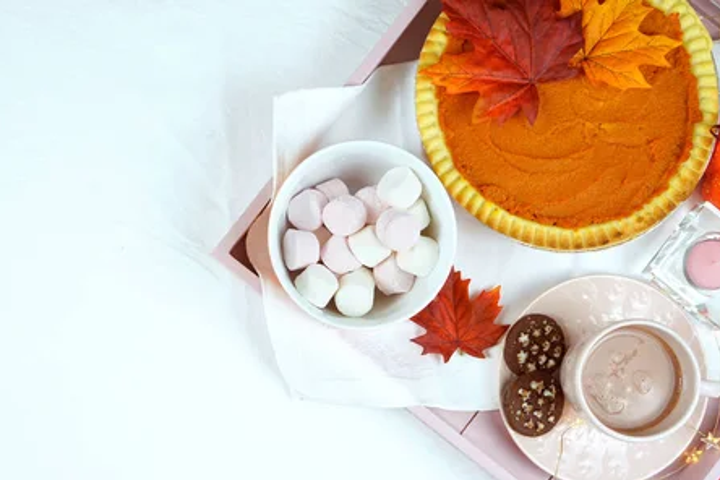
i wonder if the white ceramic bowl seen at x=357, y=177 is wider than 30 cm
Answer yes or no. no
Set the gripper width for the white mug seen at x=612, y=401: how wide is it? roughly 10 cm
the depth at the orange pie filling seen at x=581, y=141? roughly 102 cm
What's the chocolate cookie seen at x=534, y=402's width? roughly 5 cm
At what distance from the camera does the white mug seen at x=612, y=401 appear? roughly 105 cm
